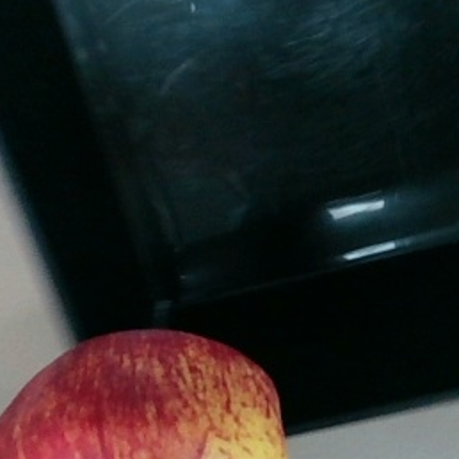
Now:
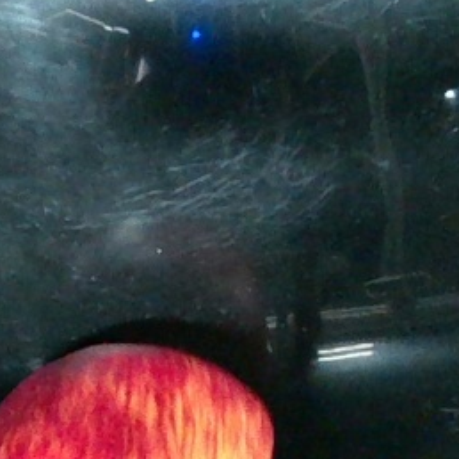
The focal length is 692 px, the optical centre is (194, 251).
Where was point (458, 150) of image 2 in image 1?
[443, 12]
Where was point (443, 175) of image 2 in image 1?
[438, 28]
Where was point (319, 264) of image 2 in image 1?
[374, 91]
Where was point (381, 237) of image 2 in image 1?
[407, 70]
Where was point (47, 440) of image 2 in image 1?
moved
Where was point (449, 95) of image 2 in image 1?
out of view
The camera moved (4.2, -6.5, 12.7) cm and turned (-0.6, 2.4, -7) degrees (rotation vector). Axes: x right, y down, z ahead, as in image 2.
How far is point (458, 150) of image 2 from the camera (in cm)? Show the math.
In image 1: (443, 12)
Lens distortion: small
Corrected for the turn = (443, 12) rotated by (0.6, -2.4, 7) degrees = (439, 38)
Disparity in y = 38 - 150 = -112 px
Pixels from centre = 38 - 251 = -213 px
Depth = (focal length * move down - pixels from centre * move ahead) / disparity = (692 * (-6.5) - (-213) * 12.7) / (-112) = (-4498 - (-2705.1)) / (-112) = -1792.9 / (-112) = 16.0 cm
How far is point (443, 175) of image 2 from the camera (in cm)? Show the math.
In image 1: (438, 28)
Lens distortion: small
Corrected for the turn = (438, 28) rotated by (0.6, -2.4, 7) degrees = (432, 53)
Disparity in y = 53 - 175 = -122 px
Pixels from centre = 53 - 251 = -198 px
Depth = (focal length * move down - pixels from centre * move ahead) / disparity = (692 * (-6.5) - (-198) * 12.7) / (-122) = (-4498 - (-2514.6)) / (-122) = -1983.4 / (-122) = 16.3 cm
